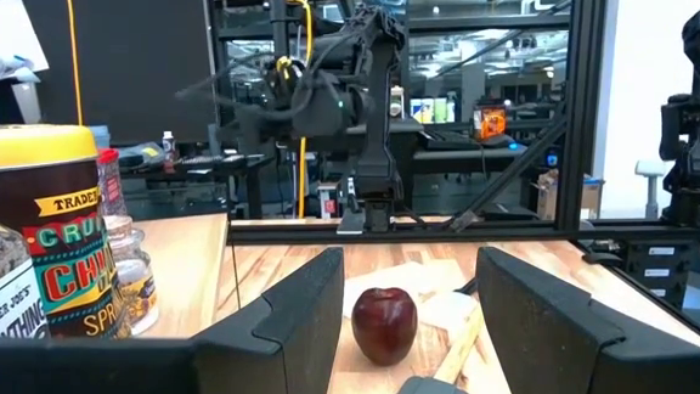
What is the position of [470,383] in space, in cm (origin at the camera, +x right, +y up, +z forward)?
(12.3, -19.0, 39.2)

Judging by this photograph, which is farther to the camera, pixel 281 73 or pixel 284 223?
pixel 284 223

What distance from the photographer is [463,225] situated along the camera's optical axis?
0.809 metres

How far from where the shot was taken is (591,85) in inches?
27.42

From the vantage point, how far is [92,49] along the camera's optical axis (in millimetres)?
3231

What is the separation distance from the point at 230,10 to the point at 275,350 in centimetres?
388.0

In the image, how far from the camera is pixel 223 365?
0.138ft

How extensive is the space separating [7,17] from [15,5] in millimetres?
120

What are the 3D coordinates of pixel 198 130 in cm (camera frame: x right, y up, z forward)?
(-123.9, 54.3, 327.4)

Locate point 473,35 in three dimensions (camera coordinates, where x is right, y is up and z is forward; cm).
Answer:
(123.4, 160.9, 387.9)

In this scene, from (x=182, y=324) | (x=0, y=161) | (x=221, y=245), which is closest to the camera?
(x=0, y=161)

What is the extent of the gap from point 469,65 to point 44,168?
4.224 meters

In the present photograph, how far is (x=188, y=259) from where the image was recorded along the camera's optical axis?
1.078 ft

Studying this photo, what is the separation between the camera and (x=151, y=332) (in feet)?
0.716

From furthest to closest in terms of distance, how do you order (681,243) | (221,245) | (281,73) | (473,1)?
(473,1) → (681,243) → (281,73) → (221,245)

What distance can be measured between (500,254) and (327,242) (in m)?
0.749

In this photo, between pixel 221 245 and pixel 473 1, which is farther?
pixel 473 1

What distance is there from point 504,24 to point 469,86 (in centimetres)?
68.5

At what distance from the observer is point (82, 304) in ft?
0.482

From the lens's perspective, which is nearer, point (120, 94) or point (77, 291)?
point (77, 291)

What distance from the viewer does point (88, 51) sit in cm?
323.2

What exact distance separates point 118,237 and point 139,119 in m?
3.542

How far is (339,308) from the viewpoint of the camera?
0.321ft
